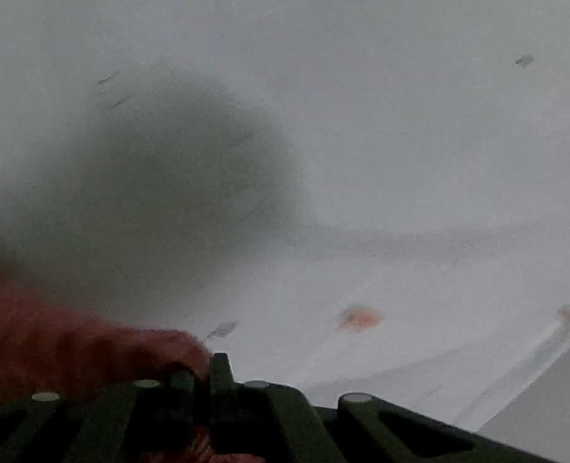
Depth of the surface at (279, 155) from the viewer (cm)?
About 48.4 cm.

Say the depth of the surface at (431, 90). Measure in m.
That's 0.525 m.

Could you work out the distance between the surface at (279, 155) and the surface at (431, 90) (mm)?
Just about 209 mm.

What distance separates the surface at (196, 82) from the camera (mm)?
421 mm from the camera.

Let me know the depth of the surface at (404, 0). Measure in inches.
It's 18.4 in away.

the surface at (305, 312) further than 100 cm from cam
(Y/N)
N

